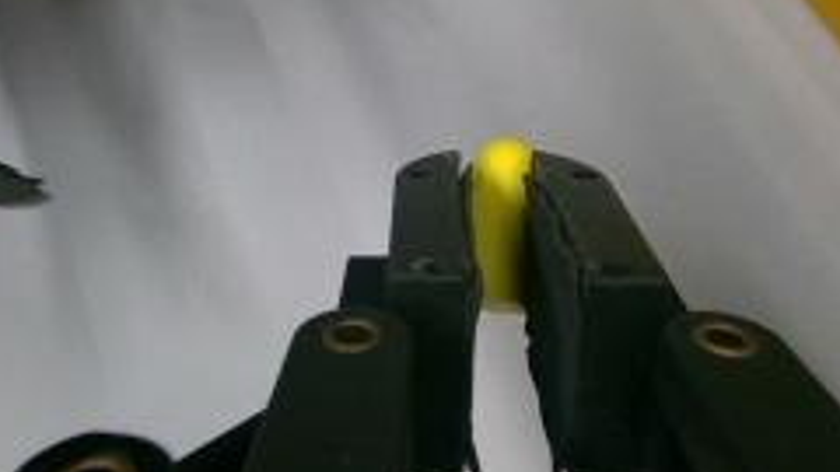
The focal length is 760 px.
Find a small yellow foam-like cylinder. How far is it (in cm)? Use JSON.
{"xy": [505, 162], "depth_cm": 9.1}
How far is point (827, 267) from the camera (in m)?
0.18
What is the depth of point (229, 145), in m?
0.22
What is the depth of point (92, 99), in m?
0.23
